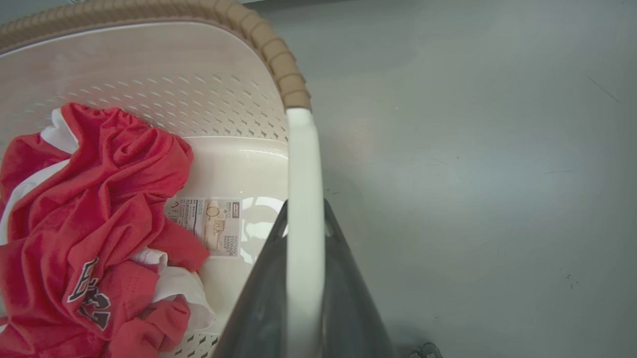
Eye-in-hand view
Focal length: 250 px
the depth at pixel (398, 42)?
I'd estimate 0.292m.
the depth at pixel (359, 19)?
I'd estimate 0.298m.
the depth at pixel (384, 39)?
I'd estimate 0.294m.
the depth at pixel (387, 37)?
I'd estimate 0.294m.
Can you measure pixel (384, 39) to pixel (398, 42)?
roughly 0.016m
